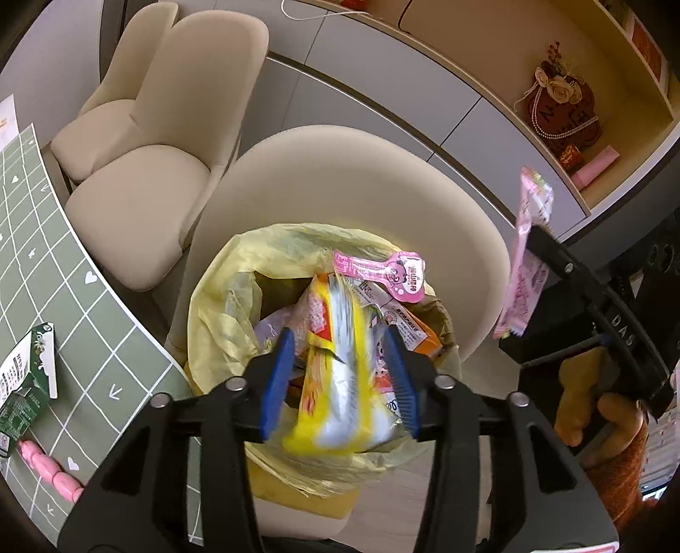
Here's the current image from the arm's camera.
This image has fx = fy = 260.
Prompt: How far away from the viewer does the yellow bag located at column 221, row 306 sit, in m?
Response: about 0.16 m

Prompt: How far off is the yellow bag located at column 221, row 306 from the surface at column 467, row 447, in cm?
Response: about 16 cm

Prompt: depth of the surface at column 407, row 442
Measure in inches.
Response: about 6 in

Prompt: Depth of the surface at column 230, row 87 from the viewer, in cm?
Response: about 47 cm

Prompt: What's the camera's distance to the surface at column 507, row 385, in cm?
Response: about 132 cm

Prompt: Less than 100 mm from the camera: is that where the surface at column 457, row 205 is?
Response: no

